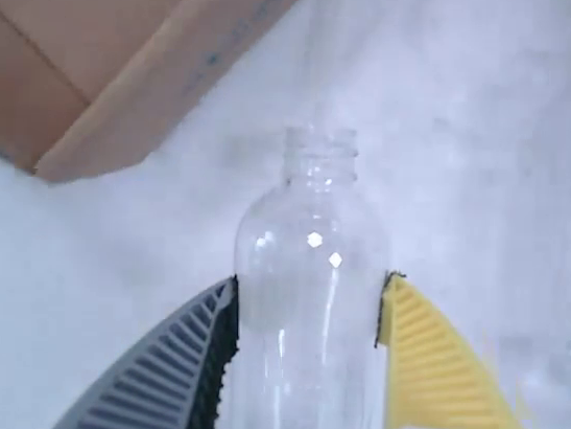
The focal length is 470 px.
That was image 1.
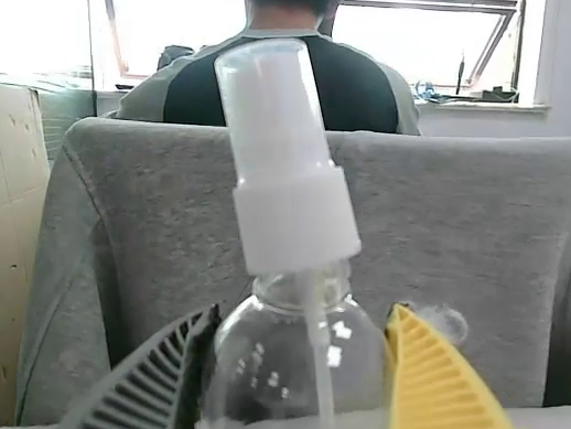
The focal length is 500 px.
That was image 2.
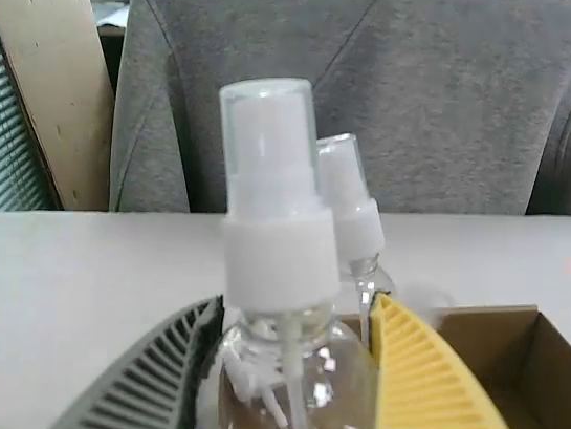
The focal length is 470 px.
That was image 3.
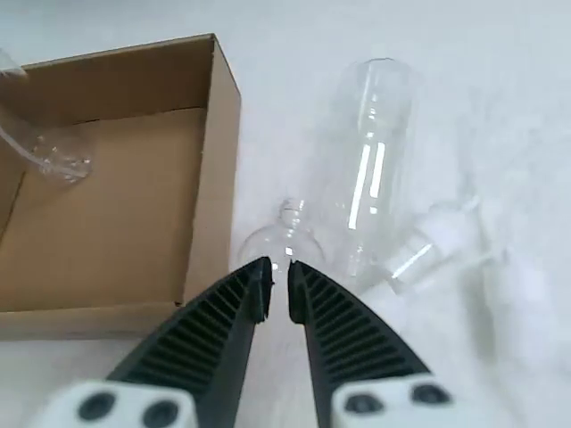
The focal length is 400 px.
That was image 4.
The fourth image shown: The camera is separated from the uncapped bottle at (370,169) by 240 mm.
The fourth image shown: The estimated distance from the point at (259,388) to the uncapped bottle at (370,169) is 135 mm.
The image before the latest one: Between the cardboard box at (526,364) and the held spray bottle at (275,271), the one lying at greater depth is the cardboard box.
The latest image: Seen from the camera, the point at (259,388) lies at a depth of 195 mm.
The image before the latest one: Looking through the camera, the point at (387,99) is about 367 mm away.
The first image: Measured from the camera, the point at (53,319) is 179 mm away.
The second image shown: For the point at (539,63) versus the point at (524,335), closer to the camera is the point at (524,335).
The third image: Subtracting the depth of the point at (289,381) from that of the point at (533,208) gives 352 mm.
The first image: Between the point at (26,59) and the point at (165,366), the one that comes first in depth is the point at (165,366).
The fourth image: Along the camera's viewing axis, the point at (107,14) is 359 mm out.
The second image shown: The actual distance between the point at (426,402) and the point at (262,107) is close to 62 mm.
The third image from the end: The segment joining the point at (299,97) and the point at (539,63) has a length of 3132 mm.
